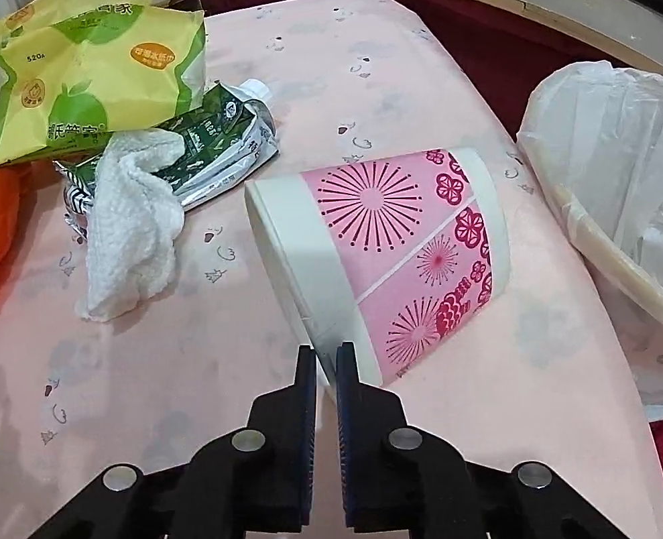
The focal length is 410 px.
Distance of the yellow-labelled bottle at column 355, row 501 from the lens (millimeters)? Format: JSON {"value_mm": null}
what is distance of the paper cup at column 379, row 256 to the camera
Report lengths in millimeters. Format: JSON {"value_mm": 127}
